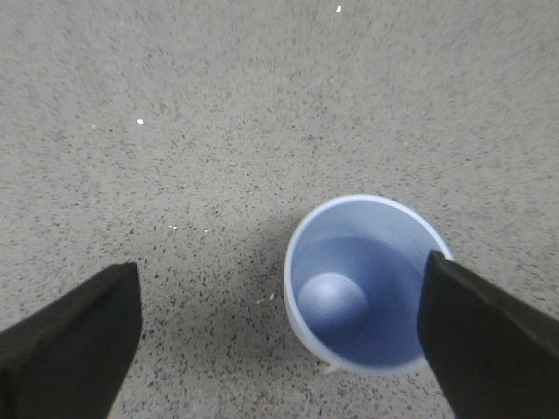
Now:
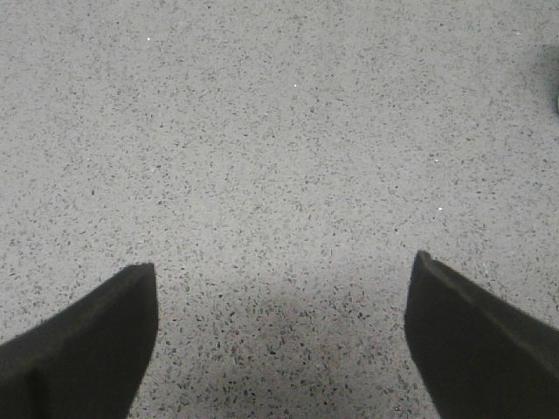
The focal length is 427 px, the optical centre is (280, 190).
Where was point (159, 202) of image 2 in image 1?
[151, 382]
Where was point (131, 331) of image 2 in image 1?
on the gripper
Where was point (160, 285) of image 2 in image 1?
out of view
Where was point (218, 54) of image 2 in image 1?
[224, 181]
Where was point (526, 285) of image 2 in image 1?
out of view
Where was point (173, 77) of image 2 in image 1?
[172, 209]
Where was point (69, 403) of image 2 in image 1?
on the gripper
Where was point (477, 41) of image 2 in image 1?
[506, 185]
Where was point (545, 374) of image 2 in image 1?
on the gripper
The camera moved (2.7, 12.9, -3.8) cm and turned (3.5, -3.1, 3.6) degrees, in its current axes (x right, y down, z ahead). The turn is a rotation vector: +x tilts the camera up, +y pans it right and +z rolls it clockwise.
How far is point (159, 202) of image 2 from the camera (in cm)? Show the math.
Match in image 1: (151, 382)
Lens distortion: small
Without the rotation = (151, 382) rotated by (-3.5, 3.1, -3.6) degrees = (186, 418)
Shift in y = 418 - 202 = 216 px
Pixels from centre = 418 - 190 = 228 px
Depth = (focal length · move down - pixels from centre · move ahead) / shift = (427 · 12.9 - 228 · (-3.8)) / 216 = (5508.3 - (-866.4)) / 216 = 6374.7 / 216 = 29.5 cm
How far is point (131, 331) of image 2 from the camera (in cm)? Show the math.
Match in image 1: it moves with the camera, so can't triangulate
Depth by eye ≈ 9.6 cm
